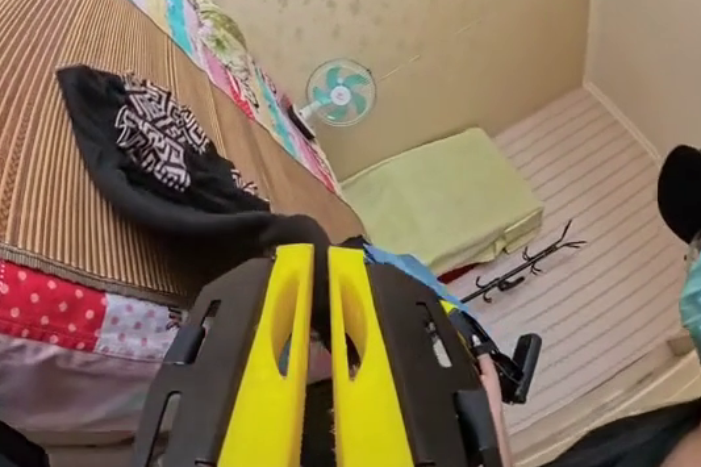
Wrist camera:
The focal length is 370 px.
range to the fan: 6.1 ft.
the fan span across: 1.2 ft.
